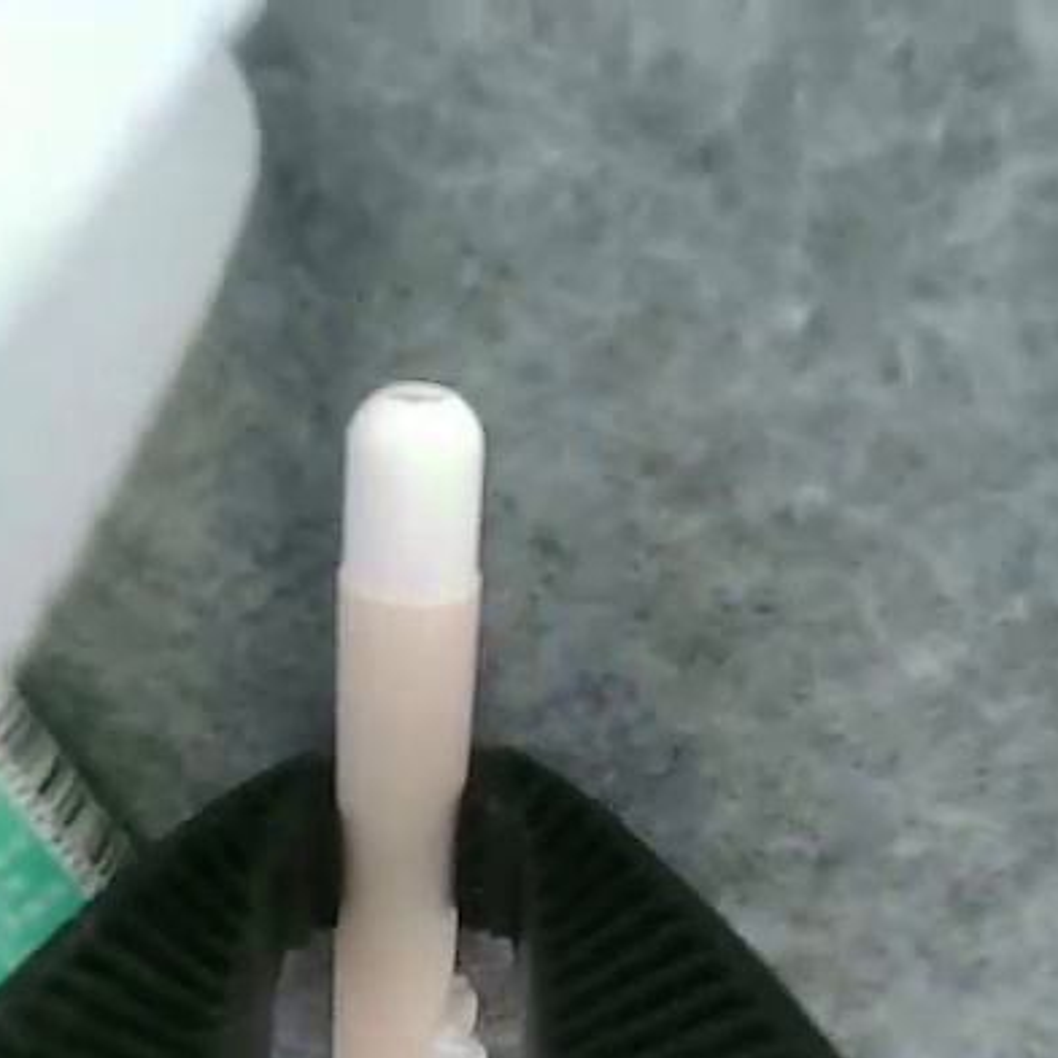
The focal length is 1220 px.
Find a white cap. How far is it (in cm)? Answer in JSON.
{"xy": [416, 578], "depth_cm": 10.1}
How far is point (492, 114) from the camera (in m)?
0.093
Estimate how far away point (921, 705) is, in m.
0.114
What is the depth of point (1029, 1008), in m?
0.129
